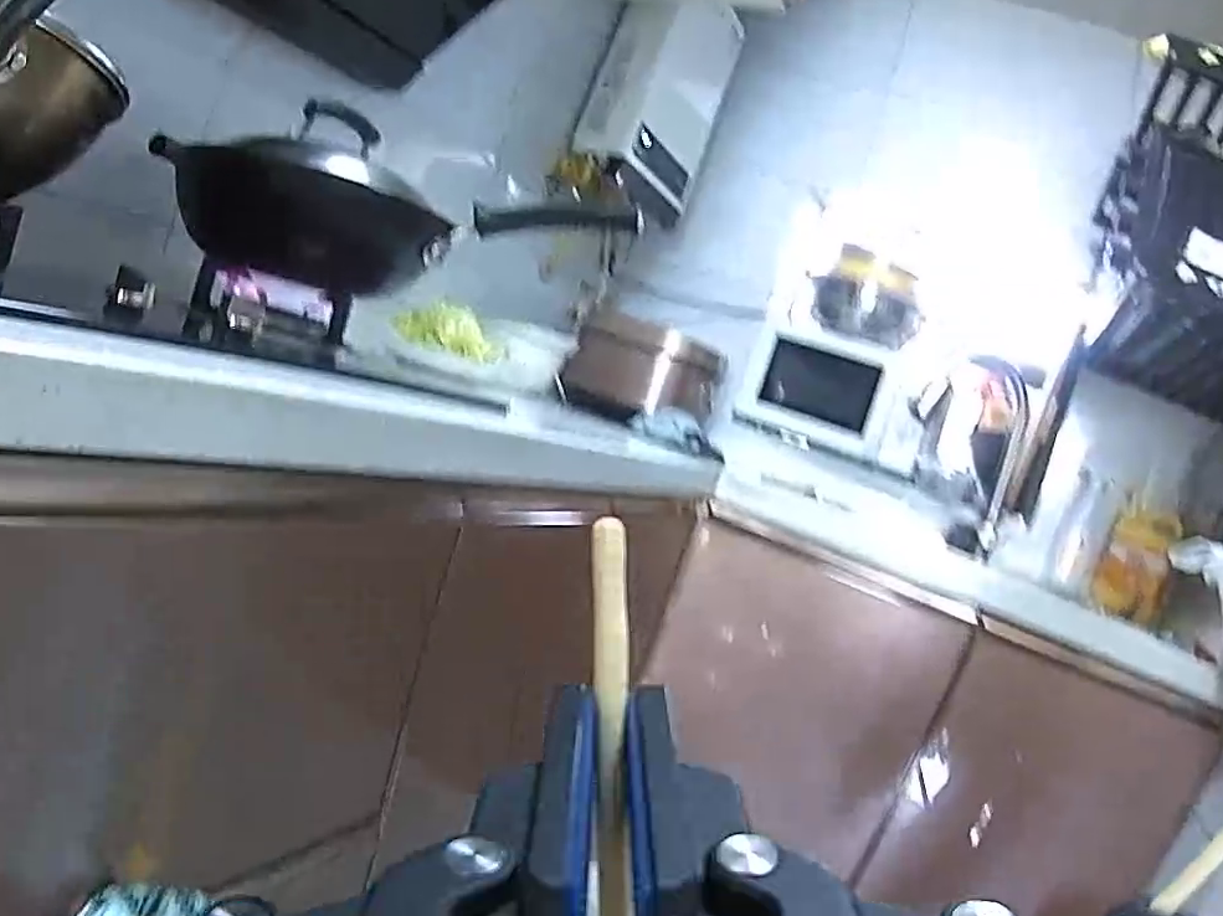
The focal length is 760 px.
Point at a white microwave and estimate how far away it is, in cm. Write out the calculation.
Pixel: (839, 395)
Endpoints: (819, 449), (853, 338)
Span in pixels = √((853 - 819)² + (449 - 338)²) = 116 px
Actual span ≈ 25.4 cm
Distance = focal length · actual span / span in pixels = 760 · 25.4 / 116 = 166.4 cm
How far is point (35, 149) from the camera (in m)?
0.357
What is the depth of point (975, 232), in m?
1.492
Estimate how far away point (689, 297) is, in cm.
173.2
